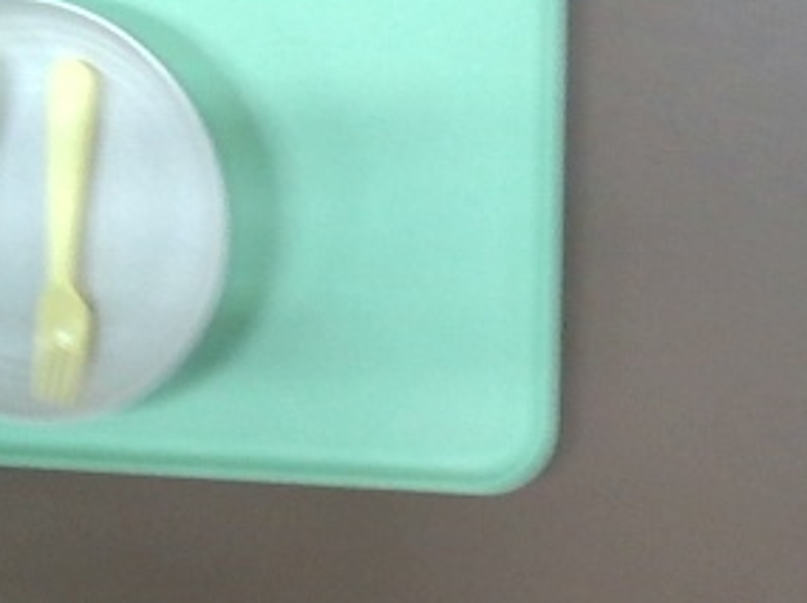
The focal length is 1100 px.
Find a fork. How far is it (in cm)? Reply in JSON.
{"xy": [63, 315], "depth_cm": 51.2}
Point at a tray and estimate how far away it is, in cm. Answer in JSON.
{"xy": [366, 43], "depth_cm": 48.0}
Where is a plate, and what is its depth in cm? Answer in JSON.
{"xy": [159, 227], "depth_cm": 50.6}
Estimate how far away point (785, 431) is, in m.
0.49
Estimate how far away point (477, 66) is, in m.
0.47
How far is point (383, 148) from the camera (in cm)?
48.7
